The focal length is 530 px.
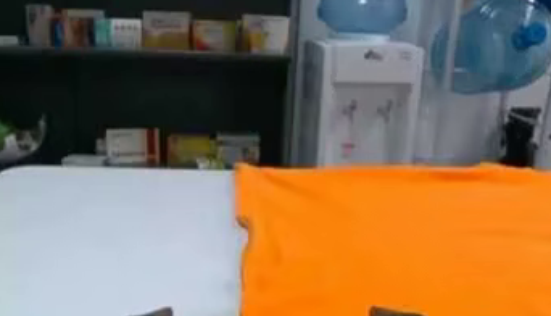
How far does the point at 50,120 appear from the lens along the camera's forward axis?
1.849m

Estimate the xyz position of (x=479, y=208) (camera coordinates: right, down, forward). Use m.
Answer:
(0.203, 0.051, 0.535)

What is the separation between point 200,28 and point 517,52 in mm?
953

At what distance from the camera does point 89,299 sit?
1.125 feet

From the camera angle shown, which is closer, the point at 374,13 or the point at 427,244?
the point at 427,244

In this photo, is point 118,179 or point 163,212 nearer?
point 163,212

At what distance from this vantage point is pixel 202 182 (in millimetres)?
581

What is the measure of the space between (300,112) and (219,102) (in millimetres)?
298

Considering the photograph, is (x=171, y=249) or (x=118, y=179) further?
(x=118, y=179)

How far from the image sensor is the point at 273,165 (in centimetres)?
194.3

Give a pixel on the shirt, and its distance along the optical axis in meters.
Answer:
(490,271), 0.407 meters

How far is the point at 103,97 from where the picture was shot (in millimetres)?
1844

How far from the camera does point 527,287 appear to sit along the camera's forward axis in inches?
15.14

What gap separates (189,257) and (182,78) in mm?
1504

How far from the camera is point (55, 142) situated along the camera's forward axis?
1872 millimetres

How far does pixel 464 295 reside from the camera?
370mm

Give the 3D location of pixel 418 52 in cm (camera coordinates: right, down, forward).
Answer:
(40.9, -30.1, 156.7)

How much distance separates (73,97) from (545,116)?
5.125ft
